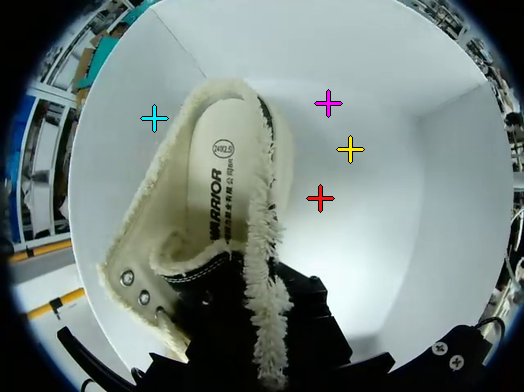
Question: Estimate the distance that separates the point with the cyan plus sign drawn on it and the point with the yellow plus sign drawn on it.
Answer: 24.4 centimetres

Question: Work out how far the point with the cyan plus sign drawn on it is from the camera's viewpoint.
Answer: 17.5 centimetres

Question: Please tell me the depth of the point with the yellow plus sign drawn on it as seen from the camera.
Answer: 16.1 centimetres

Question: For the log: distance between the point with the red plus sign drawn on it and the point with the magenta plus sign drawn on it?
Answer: 10.7 centimetres

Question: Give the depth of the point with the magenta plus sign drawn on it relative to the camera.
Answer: 16.0 centimetres

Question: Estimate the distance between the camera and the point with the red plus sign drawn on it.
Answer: 16.7 centimetres

